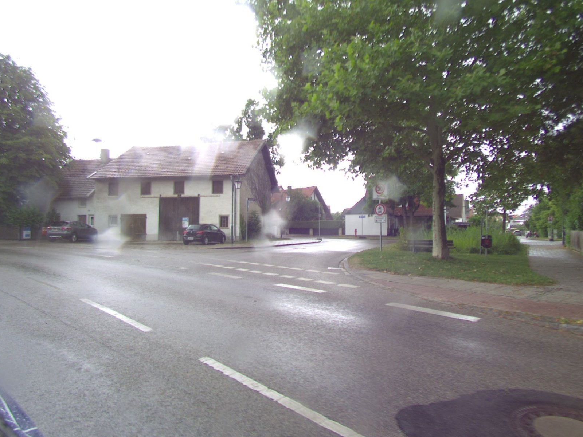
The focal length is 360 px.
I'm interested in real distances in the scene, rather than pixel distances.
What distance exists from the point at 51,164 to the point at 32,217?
4298mm

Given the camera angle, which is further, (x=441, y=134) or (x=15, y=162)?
(x=15, y=162)

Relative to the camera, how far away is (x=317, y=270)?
1104 cm

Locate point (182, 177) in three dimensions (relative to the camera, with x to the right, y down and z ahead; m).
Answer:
(-8.74, -3.20, 28.98)

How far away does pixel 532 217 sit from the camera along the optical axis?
216 feet

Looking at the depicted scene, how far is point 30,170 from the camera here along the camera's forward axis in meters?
27.6

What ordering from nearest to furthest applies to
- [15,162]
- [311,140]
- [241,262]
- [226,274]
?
[226,274]
[241,262]
[311,140]
[15,162]

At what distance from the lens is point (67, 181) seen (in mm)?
34220

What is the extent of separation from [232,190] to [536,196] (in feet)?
66.4

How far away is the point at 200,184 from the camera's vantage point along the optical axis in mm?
29613

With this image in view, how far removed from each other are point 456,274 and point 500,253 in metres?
9.30

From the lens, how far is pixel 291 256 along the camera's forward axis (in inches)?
649

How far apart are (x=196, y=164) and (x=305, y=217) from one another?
23596 millimetres

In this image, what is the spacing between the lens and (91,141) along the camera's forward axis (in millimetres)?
37771

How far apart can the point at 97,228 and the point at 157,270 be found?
2345cm

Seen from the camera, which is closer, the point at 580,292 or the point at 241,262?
the point at 580,292

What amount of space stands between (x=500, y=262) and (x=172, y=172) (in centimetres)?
2497

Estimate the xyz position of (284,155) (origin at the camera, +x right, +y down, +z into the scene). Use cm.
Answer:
(-88, -714, 4237)

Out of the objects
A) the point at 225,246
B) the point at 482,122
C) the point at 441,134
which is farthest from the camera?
the point at 225,246

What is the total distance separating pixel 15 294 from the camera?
765cm

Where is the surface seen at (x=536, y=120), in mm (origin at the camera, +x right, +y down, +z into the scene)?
(5449, -2117, 8135)

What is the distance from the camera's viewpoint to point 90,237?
28704 mm

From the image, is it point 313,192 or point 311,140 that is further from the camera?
point 313,192
